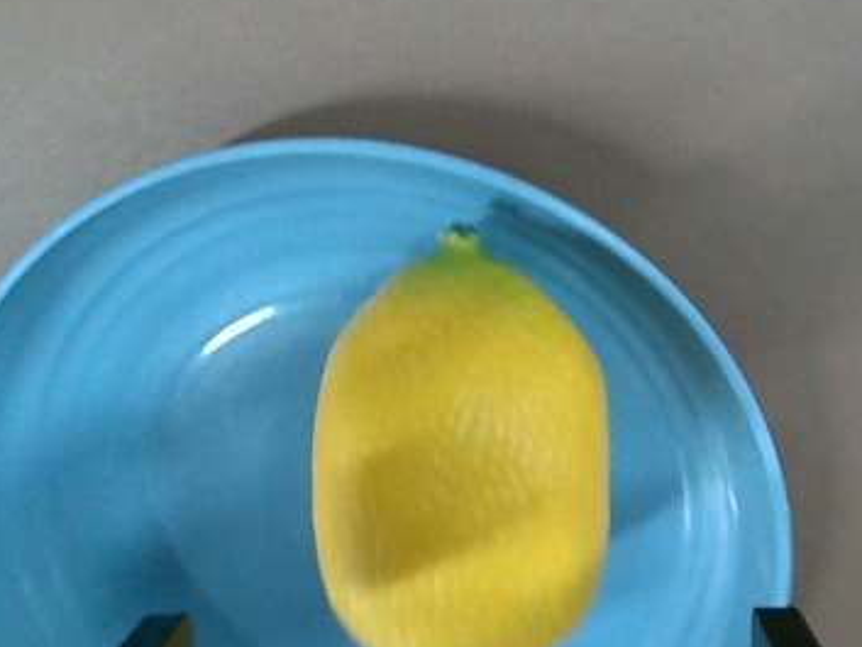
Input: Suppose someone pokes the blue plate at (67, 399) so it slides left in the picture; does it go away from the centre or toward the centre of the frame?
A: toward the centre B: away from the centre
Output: B
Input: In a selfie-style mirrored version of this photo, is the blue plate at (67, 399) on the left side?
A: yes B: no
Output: B
